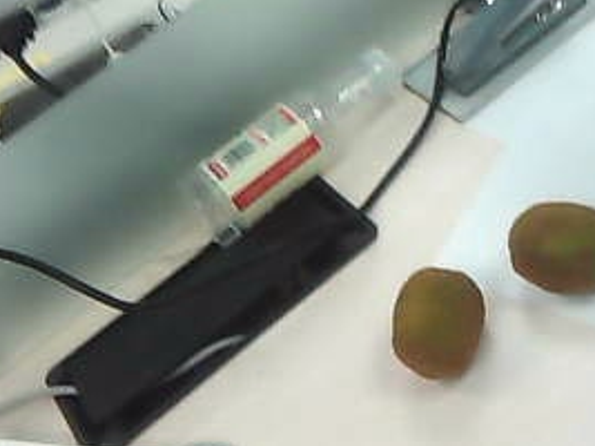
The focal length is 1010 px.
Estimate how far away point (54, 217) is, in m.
0.771
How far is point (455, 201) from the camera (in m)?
0.755
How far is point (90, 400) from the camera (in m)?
0.739
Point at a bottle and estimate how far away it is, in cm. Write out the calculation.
Location: (288, 141)
Endpoints: (206, 210), (391, 63)
Size in the image = √((391 − 206)² + (210 − 63)²) = 236 px
Actual size ≈ 19.3 cm
Depth = focal length × actual size ÷ size in the image = 1010 × 19.3 ÷ 236 = 82.6 cm
